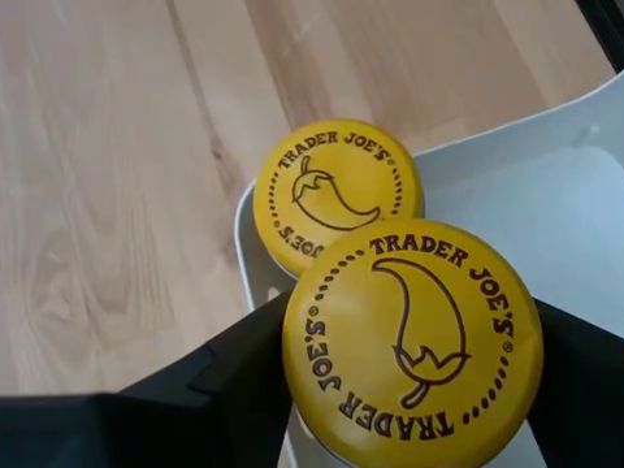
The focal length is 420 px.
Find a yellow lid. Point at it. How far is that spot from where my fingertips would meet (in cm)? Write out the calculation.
Where the fingertips would meet: at (393, 312), depth: about 11.0 cm
Yellow lid: at (412, 330), depth: about 7.6 cm
Forward = object depth - fingertip depth = 7.6 - 11.0 = -3.4 cm
Right of the fingertips: about 0.0 cm
Down from the fingertips: about -0.2 cm
Straight-line distance = sqrt(forward^2 + right^2 + down^2) = sqrt((-3.4)^2 + 0.0^2 + (-0.2)^2) = 3.4 cm
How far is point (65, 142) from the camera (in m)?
0.251
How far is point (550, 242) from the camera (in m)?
0.215
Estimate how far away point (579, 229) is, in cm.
21.5
